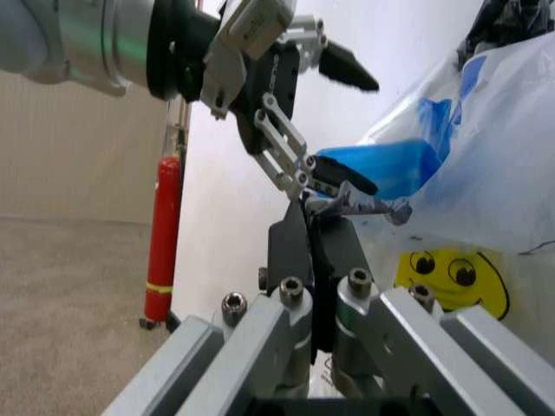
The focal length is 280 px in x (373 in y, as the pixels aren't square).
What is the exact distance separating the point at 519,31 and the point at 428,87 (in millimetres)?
90

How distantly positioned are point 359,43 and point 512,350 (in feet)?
1.59

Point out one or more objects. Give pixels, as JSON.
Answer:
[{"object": "yellow smiley", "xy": [451, 277]}, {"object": "clear film", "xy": [368, 206]}]

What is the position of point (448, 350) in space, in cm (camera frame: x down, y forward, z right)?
(2.3, 6.2, 3.9)

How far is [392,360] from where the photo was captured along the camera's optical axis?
7.4 cm

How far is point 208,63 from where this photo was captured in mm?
212

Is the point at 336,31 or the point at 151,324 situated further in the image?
the point at 151,324

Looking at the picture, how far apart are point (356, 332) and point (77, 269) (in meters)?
1.39

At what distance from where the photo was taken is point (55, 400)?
0.58m

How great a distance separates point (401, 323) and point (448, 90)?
351 millimetres

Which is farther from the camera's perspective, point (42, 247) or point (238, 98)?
point (42, 247)

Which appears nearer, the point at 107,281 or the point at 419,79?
the point at 419,79

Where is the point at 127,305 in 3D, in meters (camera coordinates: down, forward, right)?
(0.256, 1.001, -0.524)

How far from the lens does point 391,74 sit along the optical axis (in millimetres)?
434

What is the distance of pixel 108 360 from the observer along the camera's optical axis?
0.73m

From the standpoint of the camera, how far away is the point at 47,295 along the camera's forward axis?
37.17 inches

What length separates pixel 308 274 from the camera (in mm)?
99

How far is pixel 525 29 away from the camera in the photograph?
0.29 m
